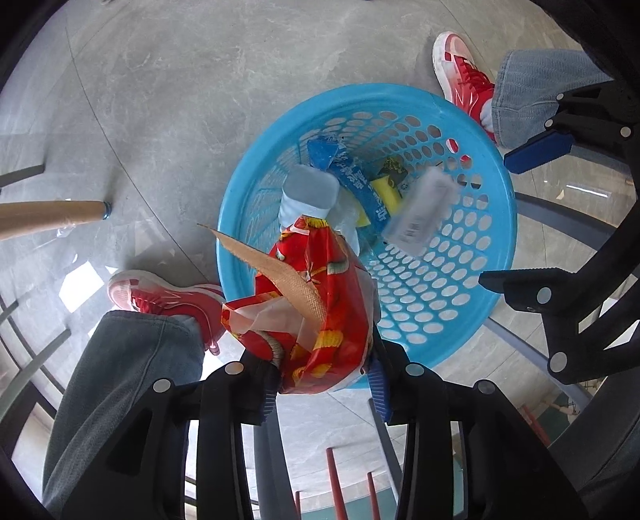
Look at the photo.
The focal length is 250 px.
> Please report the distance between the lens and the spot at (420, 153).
23.9 cm
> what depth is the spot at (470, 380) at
67.5 cm
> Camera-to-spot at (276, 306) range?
8.2 cm
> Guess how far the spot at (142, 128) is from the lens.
29.8 cm
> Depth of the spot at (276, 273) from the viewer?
7.6 cm
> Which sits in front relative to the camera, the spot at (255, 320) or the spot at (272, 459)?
the spot at (255, 320)
